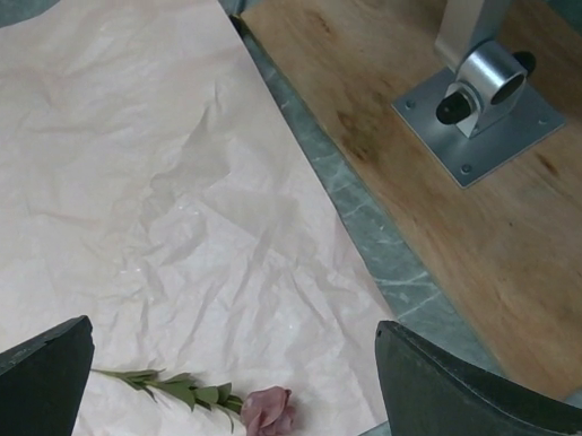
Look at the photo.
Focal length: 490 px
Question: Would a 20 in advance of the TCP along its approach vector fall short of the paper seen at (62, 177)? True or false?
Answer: false

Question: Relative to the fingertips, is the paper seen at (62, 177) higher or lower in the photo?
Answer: higher

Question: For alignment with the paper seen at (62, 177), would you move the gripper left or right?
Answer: left

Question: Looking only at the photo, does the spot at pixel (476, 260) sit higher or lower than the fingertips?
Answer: higher

